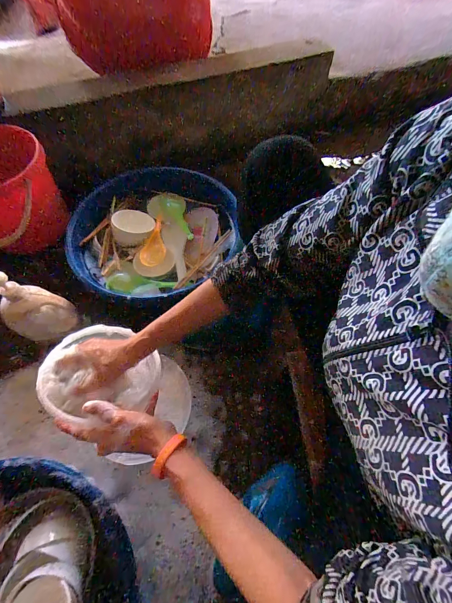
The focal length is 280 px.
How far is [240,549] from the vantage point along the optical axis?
0.947 ft

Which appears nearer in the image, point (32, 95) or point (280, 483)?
point (280, 483)

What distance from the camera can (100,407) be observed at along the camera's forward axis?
1.254 feet

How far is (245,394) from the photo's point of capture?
394 millimetres

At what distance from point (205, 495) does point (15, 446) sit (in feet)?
1.86

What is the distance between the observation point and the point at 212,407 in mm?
391

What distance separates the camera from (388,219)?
9.47 inches

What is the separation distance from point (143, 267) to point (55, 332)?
26.0 centimetres

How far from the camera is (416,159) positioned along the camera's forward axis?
0.703ft

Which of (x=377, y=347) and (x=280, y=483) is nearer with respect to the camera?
(x=377, y=347)

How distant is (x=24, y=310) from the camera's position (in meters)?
0.61

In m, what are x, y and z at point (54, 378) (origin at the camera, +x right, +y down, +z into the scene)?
(-0.256, 0.115, 0.423)

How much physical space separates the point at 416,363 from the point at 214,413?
0.27 m

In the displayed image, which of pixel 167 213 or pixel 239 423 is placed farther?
pixel 167 213

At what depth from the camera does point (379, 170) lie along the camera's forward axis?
0.24 metres

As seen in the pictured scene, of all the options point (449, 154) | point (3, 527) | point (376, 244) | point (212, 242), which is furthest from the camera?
point (212, 242)

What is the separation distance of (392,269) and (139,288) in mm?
567

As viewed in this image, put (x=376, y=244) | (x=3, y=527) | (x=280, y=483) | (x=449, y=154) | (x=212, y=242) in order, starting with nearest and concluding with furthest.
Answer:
1. (x=449, y=154)
2. (x=376, y=244)
3. (x=280, y=483)
4. (x=3, y=527)
5. (x=212, y=242)

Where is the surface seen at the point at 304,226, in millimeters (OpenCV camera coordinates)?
(90, -85, 322)

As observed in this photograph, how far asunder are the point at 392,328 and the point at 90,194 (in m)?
0.85

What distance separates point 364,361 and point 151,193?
0.78 metres

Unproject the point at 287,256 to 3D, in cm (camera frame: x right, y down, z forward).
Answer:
(7.4, -5.4, 33.9)

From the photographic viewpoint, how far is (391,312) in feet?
0.70
